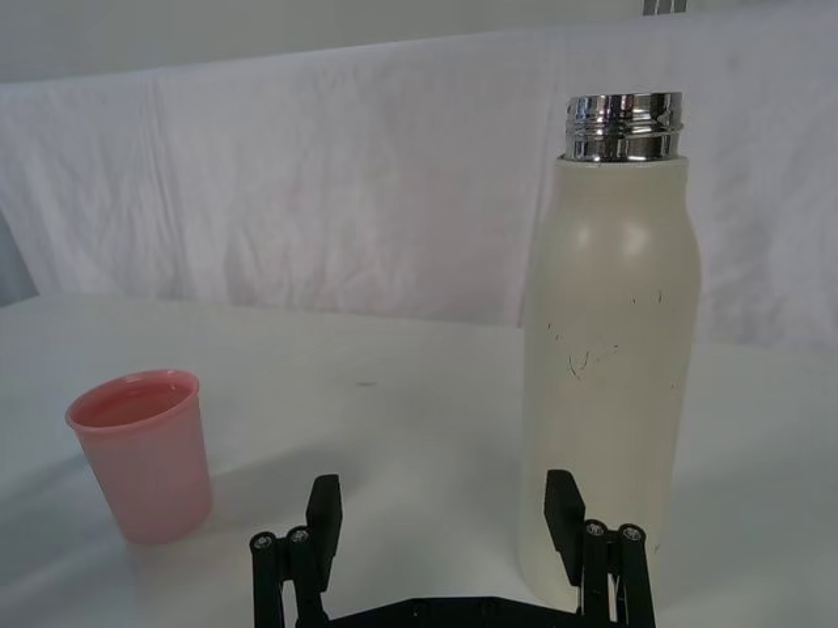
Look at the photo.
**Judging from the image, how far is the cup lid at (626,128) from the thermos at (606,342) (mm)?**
~79mm

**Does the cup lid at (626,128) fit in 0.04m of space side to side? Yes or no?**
yes

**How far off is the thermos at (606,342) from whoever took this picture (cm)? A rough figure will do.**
Looks like 20cm.

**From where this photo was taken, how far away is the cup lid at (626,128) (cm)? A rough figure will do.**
Roughly 19cm from the viewpoint.

